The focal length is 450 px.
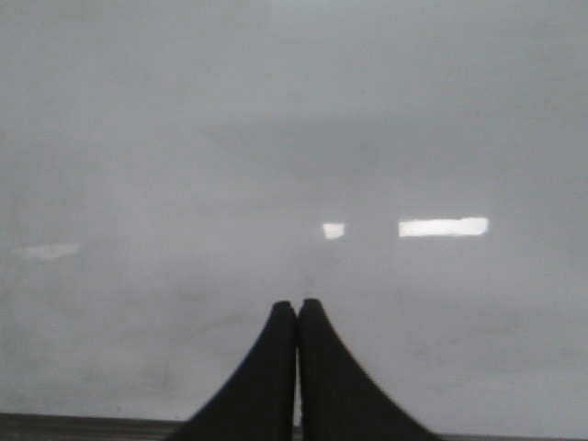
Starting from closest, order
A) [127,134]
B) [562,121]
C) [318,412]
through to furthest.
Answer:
1. [318,412]
2. [562,121]
3. [127,134]

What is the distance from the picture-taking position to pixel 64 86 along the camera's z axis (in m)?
0.21

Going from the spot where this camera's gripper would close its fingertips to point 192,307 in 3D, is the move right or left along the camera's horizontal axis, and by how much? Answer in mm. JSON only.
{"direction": "left", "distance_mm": 48}

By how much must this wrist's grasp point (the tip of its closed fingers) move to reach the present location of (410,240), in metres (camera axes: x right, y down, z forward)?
(0.046, -0.020, 0.069)

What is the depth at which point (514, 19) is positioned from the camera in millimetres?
175

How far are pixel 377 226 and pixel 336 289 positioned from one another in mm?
32

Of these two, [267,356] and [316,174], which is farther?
[316,174]

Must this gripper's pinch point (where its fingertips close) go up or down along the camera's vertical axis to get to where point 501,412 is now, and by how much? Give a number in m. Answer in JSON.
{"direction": "down", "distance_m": 0.049}

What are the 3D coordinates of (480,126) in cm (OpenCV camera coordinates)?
(7.2, -3.4, 17.9)

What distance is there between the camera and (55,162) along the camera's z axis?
0.21m

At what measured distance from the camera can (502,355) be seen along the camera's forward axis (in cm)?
18.2

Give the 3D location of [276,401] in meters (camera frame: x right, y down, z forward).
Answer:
(-0.003, 0.030, 0.071)

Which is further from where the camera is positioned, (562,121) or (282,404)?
(562,121)

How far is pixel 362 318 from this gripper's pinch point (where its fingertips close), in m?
0.08

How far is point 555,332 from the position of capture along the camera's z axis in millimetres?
178

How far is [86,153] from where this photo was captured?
8.18 inches

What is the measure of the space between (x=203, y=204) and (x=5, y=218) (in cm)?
9.9

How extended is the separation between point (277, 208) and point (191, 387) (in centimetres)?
9.1

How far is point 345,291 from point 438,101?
0.285ft

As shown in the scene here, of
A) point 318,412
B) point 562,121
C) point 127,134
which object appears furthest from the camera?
point 127,134

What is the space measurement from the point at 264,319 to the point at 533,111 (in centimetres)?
13.9

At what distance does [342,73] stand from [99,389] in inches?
7.13

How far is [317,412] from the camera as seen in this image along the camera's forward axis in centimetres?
6.7

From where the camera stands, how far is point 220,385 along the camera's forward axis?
0.20 metres

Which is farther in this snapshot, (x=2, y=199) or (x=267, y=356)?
(x=2, y=199)

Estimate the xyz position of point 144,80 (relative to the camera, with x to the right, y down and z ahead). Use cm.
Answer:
(-6.8, -5.8, 20.1)

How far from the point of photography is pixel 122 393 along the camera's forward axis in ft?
0.69
